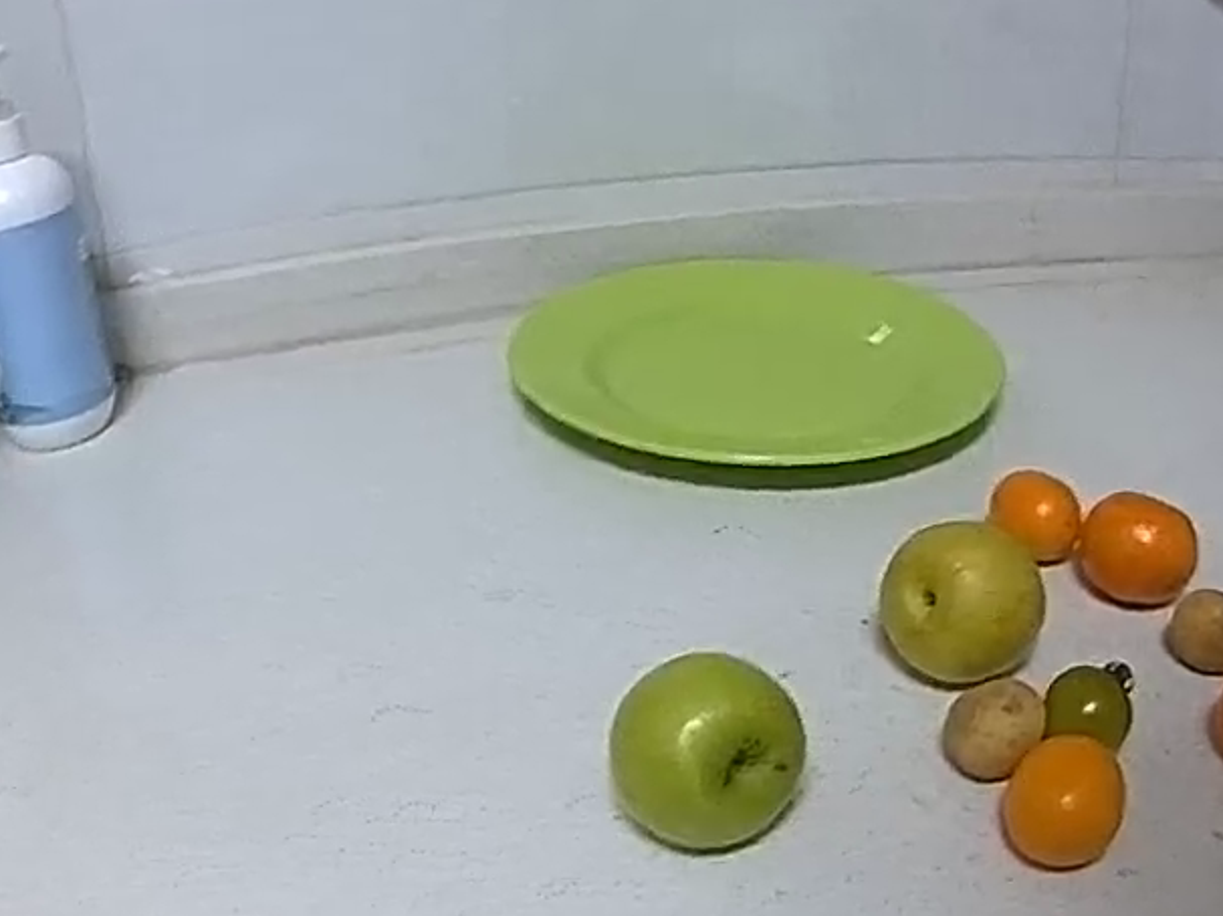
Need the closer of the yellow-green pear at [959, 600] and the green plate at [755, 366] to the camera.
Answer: the yellow-green pear
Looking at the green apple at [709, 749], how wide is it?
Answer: 2.0 inches
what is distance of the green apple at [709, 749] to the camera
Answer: 11.8 inches
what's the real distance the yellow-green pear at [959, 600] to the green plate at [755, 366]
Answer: 9.7 inches
